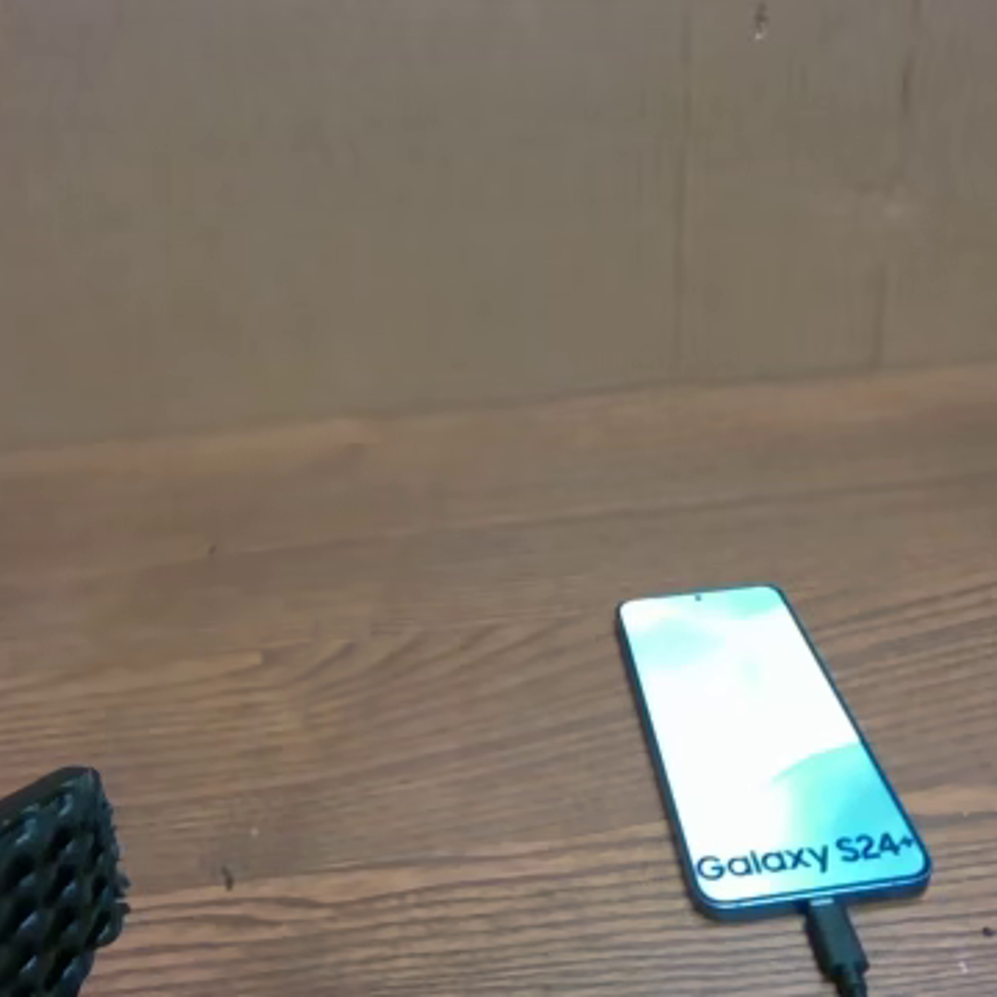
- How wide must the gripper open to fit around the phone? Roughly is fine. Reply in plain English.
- The phone is approximately 7 cm in width.
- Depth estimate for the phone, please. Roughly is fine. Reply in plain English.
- The phone appears at a camera distance of 29 cm.
